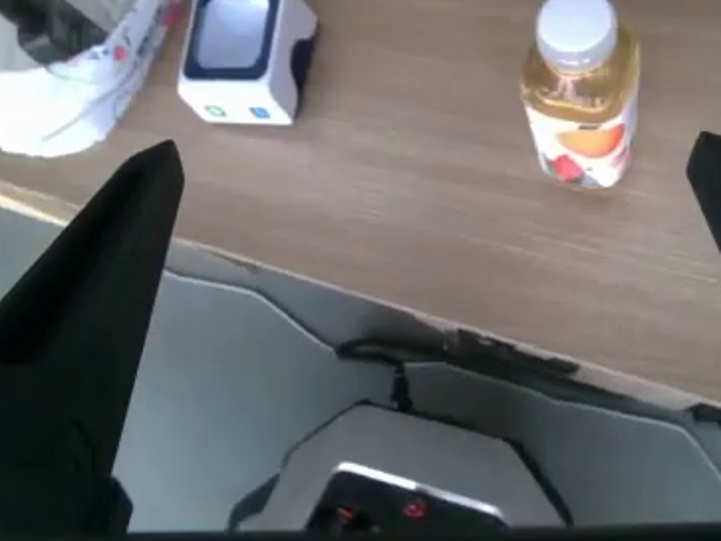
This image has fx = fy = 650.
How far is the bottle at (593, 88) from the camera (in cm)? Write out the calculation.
True span ≈ 6.1 cm
Endpoints: (523, 84), (636, 91)
Span in the image = √((636 − 523)² + (91 − 84)²) = 113 px
Depth = focal length × true span ÷ span in the image = 650 × 6.1 ÷ 113 = 35.1 cm
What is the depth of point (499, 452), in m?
0.92
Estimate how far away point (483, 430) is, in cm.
112.5
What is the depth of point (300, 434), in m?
1.21
